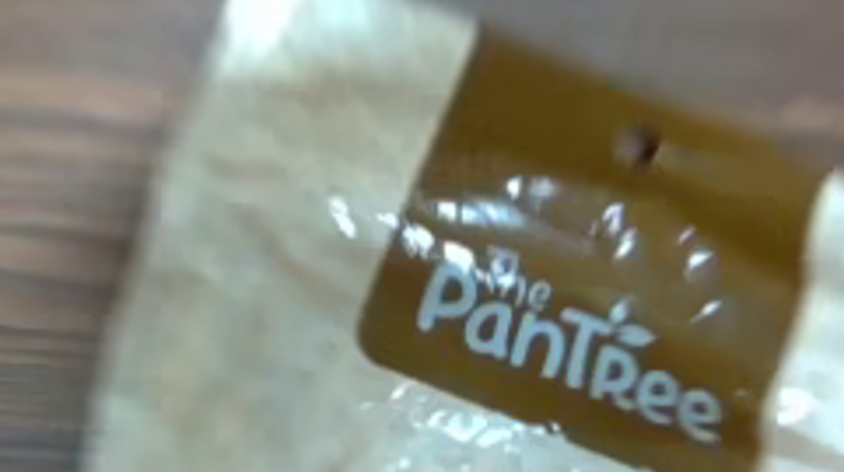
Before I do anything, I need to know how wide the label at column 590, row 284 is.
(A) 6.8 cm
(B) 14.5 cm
(A) 6.8 cm
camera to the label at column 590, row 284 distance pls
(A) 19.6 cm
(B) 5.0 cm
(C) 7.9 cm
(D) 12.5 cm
(A) 19.6 cm
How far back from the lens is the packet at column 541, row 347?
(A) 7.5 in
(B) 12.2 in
(A) 7.5 in
